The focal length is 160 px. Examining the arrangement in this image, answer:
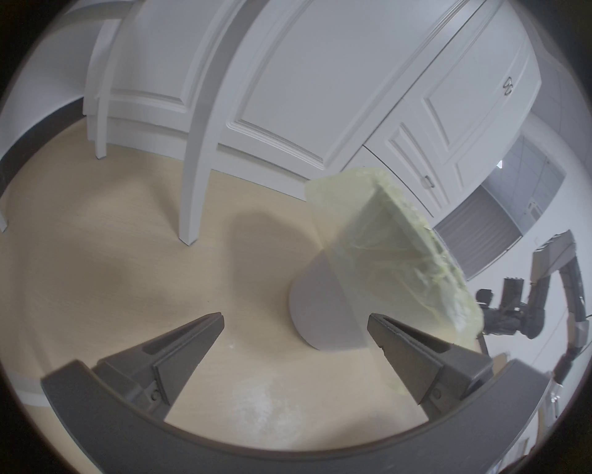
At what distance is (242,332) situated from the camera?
0.21 meters

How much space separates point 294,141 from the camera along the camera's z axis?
383 mm

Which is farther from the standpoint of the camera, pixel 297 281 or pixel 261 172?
pixel 261 172

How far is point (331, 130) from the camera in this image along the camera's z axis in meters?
0.37

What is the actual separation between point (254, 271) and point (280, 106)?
0.37m

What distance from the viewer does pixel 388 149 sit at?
0.42 metres

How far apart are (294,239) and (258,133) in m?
0.28

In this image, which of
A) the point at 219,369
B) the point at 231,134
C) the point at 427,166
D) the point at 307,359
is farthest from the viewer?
the point at 427,166

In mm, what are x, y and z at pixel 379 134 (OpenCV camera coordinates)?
(241, -301, 381)

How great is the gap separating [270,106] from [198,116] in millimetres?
265

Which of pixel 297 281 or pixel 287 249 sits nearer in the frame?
pixel 297 281

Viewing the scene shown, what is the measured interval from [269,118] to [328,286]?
383 mm

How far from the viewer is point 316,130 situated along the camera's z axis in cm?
36.4

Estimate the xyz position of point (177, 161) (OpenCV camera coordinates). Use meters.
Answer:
(-0.320, -0.205, 0.343)

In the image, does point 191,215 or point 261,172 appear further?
point 261,172

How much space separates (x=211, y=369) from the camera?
154 millimetres

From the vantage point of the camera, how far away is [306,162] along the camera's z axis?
1.430 feet

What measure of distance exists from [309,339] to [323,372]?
0.226ft

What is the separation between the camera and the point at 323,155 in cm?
42.6

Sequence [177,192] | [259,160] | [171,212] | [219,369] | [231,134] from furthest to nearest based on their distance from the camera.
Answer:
1. [259,160]
2. [231,134]
3. [177,192]
4. [171,212]
5. [219,369]

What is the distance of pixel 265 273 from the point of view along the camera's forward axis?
0.29m

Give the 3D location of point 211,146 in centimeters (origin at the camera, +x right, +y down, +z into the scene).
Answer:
(-9.0, -9.8, 14.4)

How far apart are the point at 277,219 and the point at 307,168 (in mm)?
183
